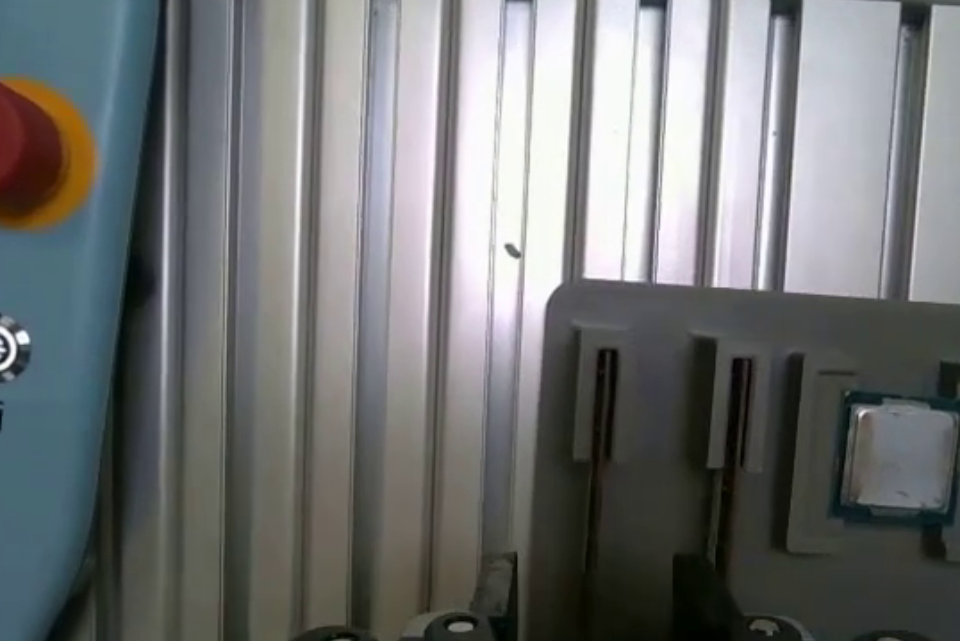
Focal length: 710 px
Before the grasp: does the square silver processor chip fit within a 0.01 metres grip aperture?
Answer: no
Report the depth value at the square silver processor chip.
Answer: around 0.20 metres
